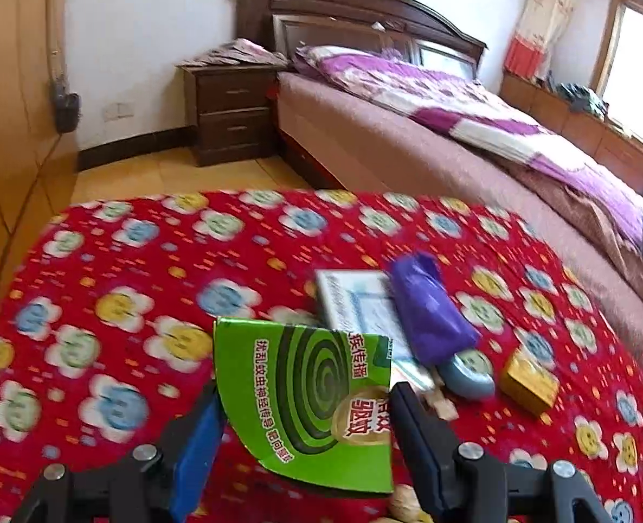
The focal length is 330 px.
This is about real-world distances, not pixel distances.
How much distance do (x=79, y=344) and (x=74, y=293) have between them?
5.0 centimetres

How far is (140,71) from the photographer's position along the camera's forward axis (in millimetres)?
1352

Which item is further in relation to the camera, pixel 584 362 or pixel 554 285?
pixel 554 285

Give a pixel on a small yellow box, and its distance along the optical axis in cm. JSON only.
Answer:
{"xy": [531, 382], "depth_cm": 17.3}

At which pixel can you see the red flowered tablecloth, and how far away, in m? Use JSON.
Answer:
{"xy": [100, 279], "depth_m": 0.210}

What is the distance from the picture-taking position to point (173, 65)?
1432 mm

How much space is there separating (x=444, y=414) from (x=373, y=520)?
71mm

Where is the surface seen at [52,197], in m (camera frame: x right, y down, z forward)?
(-0.977, -0.273, 0.917)

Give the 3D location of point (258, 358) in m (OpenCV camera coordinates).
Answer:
(-0.018, 0.028, 0.093)

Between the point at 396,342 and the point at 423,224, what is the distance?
174 mm

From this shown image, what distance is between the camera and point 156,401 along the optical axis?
0.151 meters

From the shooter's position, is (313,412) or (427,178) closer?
(313,412)

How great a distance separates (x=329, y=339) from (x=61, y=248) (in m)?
0.265

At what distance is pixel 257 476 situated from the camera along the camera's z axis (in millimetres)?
130

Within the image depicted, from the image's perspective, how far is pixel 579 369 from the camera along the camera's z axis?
0.203 metres

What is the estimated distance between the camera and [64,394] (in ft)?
0.454

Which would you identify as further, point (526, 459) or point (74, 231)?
point (74, 231)

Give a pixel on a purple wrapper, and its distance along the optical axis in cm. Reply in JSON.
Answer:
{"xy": [428, 306], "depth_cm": 18.5}

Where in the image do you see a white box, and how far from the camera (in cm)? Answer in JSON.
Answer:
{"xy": [360, 301], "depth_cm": 20.1}

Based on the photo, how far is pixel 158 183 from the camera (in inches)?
55.57

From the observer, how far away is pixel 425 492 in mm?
64
